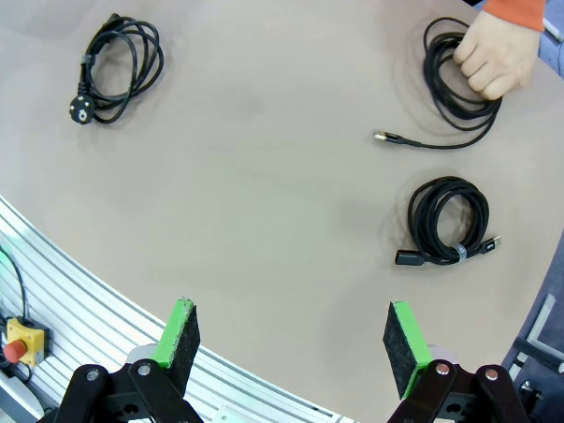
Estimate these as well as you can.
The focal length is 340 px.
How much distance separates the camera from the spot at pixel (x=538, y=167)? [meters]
The spot at pixel (x=538, y=167) sits about 0.377 meters away.
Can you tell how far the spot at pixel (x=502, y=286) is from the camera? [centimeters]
Somewhere near 37.3 centimeters.
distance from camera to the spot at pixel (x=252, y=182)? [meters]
It's about 0.386 meters away.
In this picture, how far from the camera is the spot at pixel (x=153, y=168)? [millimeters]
Close to 390 millimeters.
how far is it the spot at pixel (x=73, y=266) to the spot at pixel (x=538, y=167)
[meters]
Around 0.774 meters, point to point.
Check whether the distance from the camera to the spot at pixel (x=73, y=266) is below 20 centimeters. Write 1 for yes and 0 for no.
0
